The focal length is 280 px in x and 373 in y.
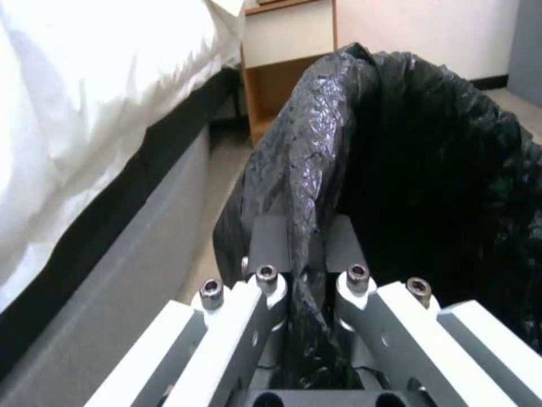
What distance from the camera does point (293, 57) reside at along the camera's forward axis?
1135mm

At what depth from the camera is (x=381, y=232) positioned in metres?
0.214

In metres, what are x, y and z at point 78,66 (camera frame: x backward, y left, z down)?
(-0.367, 0.257, -0.141)

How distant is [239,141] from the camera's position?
1.423 meters

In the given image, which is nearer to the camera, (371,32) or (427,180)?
(427,180)

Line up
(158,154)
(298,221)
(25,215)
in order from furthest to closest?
(158,154) > (25,215) > (298,221)

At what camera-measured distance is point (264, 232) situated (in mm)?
122

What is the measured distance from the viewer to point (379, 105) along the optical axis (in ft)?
0.566

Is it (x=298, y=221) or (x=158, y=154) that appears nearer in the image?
(x=298, y=221)

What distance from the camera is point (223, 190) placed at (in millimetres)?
1043

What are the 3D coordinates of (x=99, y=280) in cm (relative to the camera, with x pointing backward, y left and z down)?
(-44.5, 27.8, 8.7)

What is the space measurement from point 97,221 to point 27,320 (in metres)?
0.148

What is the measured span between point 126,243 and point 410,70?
50.6 cm

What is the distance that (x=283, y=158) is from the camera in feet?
0.469

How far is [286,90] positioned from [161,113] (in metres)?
0.968

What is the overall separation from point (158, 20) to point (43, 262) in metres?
0.450

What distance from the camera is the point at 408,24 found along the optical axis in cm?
132.4

